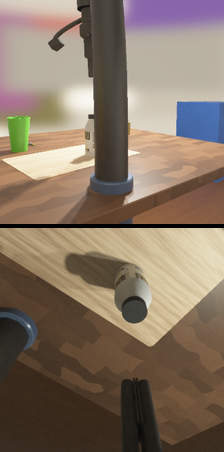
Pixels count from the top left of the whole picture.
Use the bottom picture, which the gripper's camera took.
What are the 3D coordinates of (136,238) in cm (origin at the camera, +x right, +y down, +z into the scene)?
(3.8, -15.5, 29.1)

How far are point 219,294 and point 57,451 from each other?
2.772 m

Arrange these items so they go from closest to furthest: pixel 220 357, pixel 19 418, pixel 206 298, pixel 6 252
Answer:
pixel 6 252 < pixel 206 298 < pixel 220 357 < pixel 19 418

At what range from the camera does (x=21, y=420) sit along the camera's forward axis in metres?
2.111

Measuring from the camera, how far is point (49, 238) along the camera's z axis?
297 millimetres

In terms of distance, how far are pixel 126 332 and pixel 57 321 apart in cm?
14.0

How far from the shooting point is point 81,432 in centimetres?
221.7

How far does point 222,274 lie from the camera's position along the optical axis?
0.316 metres

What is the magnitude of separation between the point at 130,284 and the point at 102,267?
0.334 ft

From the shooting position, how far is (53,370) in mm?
458

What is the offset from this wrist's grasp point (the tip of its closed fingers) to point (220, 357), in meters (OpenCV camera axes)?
(0.224, 0.007, 0.290)

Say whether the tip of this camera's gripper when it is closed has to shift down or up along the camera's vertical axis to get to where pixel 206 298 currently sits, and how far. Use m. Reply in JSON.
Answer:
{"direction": "up", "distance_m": 0.107}

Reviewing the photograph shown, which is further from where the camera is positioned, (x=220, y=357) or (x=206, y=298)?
(x=220, y=357)

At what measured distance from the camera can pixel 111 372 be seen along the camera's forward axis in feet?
1.497

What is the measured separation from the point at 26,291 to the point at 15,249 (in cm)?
6.9

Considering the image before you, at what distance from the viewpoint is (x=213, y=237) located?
0.286 meters

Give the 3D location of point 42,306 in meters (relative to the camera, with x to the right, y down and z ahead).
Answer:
(-0.131, -0.063, 0.364)

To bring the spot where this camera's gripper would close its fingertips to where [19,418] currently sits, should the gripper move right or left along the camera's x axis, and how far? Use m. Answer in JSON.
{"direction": "left", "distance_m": 1.019}

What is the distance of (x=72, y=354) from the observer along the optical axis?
1.406ft

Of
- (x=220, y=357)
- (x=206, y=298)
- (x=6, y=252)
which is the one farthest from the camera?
(x=220, y=357)

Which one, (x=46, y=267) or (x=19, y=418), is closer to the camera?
(x=46, y=267)

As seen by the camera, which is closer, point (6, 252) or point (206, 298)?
point (6, 252)

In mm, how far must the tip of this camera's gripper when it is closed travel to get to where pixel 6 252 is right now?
310

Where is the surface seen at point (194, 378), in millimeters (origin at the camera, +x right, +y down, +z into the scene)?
(199, 94, 459)

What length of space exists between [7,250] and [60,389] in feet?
5.377

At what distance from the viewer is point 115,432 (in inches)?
86.12

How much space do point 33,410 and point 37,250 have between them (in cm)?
201.8
